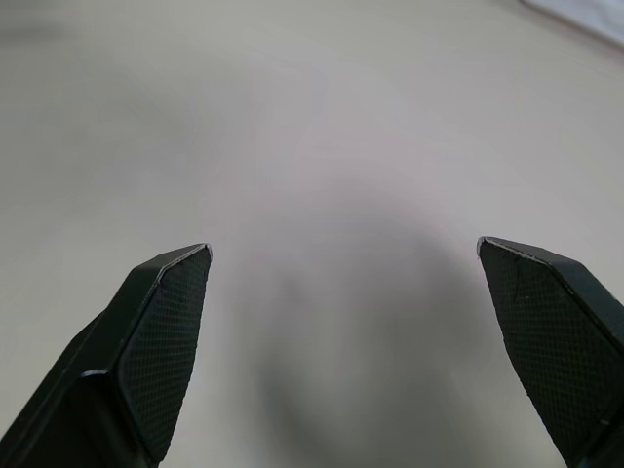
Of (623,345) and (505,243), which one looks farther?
(505,243)

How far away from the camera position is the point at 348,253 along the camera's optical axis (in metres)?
0.146

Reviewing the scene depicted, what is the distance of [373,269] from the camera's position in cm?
14.2

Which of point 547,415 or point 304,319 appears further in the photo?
point 304,319

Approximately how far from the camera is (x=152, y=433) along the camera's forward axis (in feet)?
0.212

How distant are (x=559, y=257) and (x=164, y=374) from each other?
0.079 metres

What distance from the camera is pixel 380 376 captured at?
11.9 cm

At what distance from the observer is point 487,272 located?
96 mm

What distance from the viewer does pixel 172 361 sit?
0.075 metres

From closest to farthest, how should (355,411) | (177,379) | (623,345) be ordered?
(623,345) < (177,379) < (355,411)

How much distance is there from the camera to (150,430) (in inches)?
2.54

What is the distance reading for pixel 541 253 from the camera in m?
0.080

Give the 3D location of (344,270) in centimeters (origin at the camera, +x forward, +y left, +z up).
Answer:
(14.3, -1.4, -1.4)

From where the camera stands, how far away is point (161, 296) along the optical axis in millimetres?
70

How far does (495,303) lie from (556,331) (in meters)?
0.023

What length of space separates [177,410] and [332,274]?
0.253 feet

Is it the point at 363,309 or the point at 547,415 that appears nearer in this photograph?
the point at 547,415

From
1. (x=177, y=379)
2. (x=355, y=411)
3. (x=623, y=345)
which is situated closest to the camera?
(x=623, y=345)

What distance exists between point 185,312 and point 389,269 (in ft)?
0.267

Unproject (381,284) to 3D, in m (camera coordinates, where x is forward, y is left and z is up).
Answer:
(0.139, -0.027, -0.018)

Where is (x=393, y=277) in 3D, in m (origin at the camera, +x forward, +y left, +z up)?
(0.140, -0.031, -0.016)

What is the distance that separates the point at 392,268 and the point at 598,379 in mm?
84
